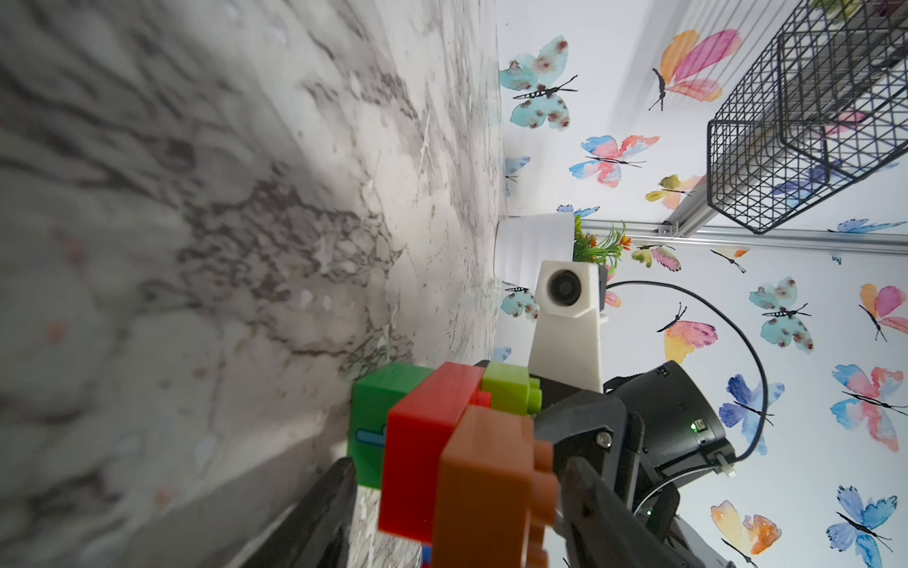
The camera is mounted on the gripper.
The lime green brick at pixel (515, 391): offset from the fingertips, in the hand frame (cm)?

2.2 cm right, 0.0 cm up and 3.1 cm forward, gripper frame.

